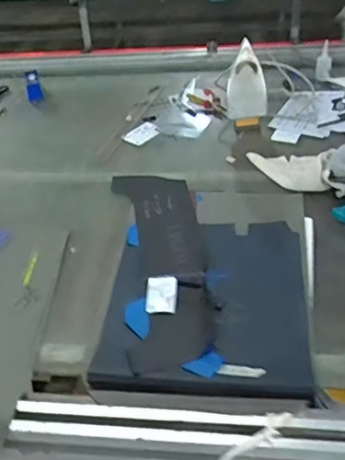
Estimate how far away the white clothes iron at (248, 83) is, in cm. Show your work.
Opposite edges: (244, 37), (247, 118)
Real size across the line of sight ~ 23.0 cm
Apparent size = sqrt((247 - 244)**2 + (118 - 37)**2) = 81 px
Focal length ~ 540 px
Distance from the camera = focal length * real size / apparent size = 540 * 23.0 / 81 = 153.3 cm
